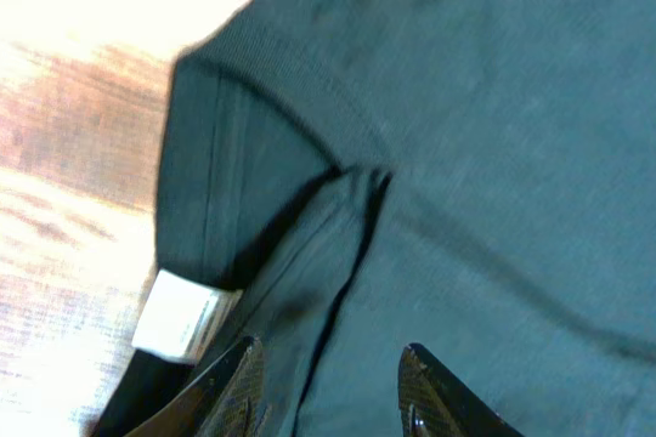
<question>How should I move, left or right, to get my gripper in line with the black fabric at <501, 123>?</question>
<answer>Confirmed: right.</answer>
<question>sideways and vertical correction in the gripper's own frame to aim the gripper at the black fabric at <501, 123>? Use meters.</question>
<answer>It's 0.079 meters to the right and 0.032 meters up in the gripper's frame.</answer>
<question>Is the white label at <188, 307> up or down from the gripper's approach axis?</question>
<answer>In the gripper's own frame, pointing straight at the white label at <188, 307> requires the gripper to move down.</answer>
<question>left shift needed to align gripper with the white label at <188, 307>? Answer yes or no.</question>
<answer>yes</answer>
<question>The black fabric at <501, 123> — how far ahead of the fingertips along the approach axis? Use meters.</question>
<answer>Estimated 0.114 meters.</answer>
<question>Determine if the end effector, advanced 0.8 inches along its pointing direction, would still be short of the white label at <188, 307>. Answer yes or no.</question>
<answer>yes</answer>
